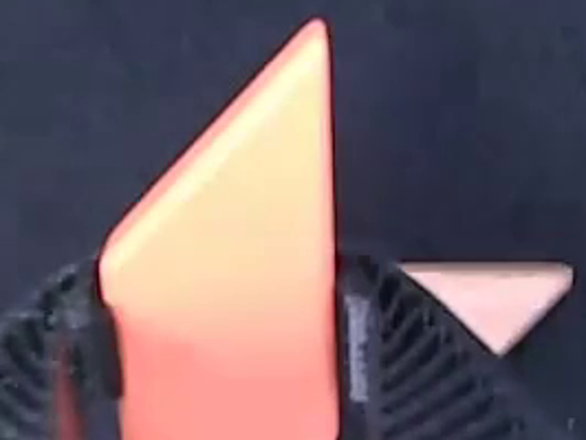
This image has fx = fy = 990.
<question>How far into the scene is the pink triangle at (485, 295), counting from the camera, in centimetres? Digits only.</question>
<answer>16.8</answer>
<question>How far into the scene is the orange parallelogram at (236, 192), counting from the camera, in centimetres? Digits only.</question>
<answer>12.2</answer>
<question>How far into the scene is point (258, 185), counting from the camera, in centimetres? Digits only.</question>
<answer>12.2</answer>
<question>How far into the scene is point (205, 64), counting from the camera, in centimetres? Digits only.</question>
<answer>16.6</answer>
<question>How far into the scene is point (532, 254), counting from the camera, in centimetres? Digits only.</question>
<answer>17.4</answer>
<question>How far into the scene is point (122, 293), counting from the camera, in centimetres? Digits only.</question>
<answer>12.8</answer>
